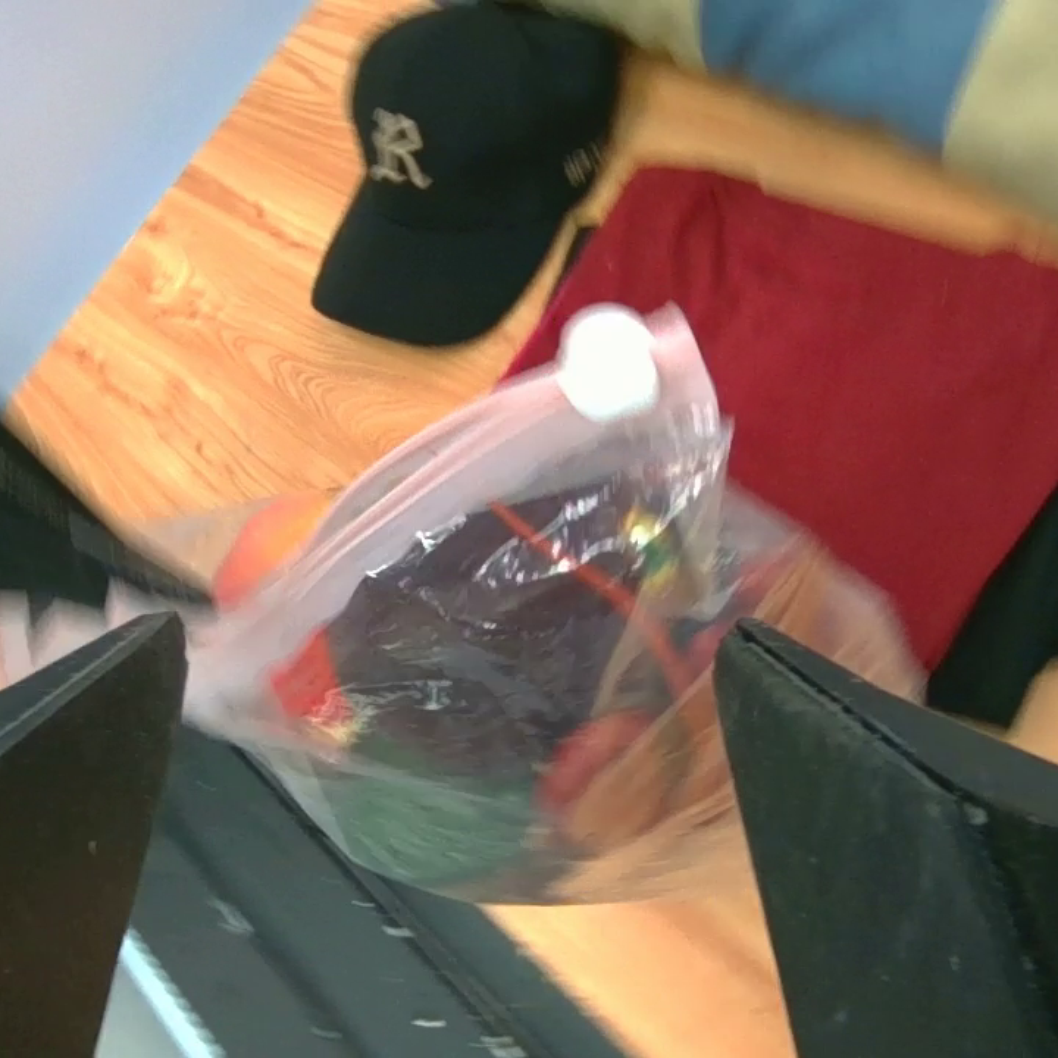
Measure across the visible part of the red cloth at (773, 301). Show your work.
Real size ≈ 25.8 cm
Edges: (622, 196), (1048, 494)
Size in the image = √((1048 − 622)² + (494 − 196)²) = 520 px
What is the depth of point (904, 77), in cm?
44.4
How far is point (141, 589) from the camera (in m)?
0.22
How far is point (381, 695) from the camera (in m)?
0.20
